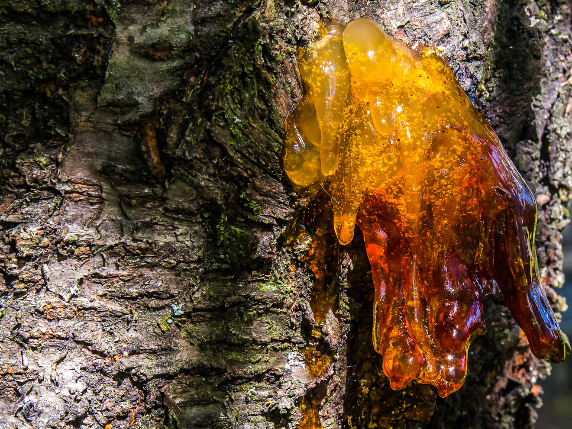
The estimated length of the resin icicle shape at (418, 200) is 11 cm.
